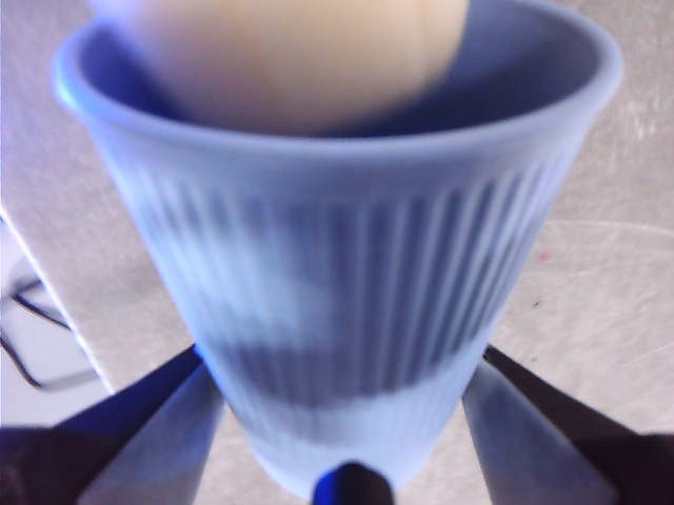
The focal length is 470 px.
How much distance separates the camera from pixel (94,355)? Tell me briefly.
195 mm or so.
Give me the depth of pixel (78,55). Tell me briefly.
The depth is 73 mm.
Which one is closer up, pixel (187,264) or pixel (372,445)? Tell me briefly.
I'd say pixel (187,264).
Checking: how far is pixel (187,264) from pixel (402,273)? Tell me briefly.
Straight line: 31 mm.
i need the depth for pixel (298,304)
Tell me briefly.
I'd say 68 mm.
